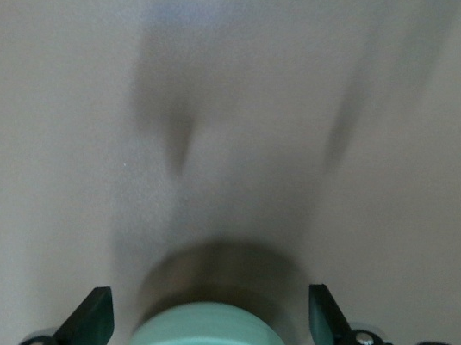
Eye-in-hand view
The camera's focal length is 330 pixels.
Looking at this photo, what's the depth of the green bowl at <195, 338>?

approximately 0.163 m

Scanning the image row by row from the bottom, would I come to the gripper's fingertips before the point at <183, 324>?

no

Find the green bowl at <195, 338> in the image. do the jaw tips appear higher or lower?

higher

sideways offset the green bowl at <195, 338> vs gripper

left: 0.009 m

